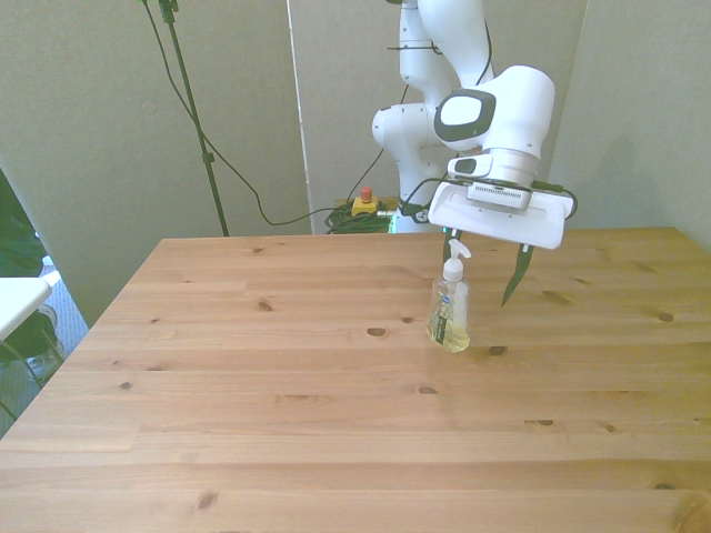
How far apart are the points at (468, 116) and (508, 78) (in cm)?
7.4
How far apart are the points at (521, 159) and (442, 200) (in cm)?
12.6
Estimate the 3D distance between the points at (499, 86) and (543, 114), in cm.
7.9
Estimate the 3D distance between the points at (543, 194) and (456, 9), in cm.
34.7
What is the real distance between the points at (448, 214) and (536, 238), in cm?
13.2
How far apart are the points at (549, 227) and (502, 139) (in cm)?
14.4
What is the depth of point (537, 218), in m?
0.638
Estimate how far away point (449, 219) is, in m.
0.677
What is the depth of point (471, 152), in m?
0.719
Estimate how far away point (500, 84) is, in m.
0.645
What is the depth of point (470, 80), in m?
0.797
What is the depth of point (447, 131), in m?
0.683
